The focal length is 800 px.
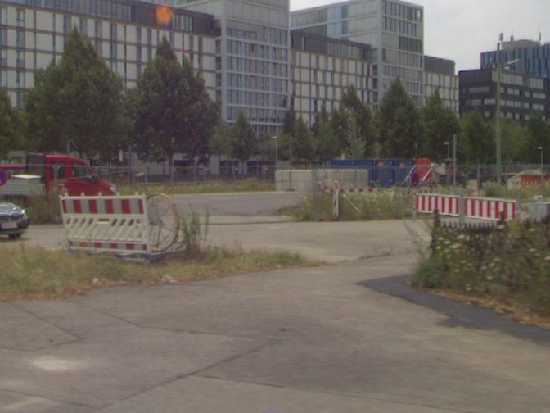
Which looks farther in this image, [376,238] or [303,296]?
[376,238]

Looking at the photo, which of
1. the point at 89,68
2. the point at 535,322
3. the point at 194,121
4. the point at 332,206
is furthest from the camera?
the point at 194,121

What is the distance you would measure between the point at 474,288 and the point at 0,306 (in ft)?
18.0

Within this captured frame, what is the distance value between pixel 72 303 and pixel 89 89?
55706 millimetres

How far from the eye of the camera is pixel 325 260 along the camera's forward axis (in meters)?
16.2

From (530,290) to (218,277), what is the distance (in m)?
4.68

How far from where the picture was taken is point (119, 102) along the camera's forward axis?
6546 cm

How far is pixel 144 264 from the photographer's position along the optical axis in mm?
11376

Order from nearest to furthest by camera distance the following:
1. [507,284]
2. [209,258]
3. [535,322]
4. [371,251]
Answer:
[535,322] → [507,284] → [209,258] → [371,251]

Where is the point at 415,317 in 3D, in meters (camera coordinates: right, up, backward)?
(1.42, -1.09, -8.49)

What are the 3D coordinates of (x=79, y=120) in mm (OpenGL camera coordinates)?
(-15573, 6535, -62418)

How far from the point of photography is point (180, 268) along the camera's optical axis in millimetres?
12702

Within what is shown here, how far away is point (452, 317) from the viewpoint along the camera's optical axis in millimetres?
8613

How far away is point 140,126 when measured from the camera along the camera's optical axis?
71.0 metres

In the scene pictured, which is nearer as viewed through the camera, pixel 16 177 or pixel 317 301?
pixel 317 301

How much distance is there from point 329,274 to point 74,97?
175ft

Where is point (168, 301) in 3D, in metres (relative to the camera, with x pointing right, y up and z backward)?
(-1.26, -1.07, -9.36)

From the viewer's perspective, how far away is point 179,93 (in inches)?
2764

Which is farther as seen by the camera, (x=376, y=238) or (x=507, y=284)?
(x=376, y=238)

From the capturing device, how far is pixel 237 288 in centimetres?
1069

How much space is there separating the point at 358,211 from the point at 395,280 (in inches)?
827

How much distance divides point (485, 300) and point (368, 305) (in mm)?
1341

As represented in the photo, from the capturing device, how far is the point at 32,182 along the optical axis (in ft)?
97.1
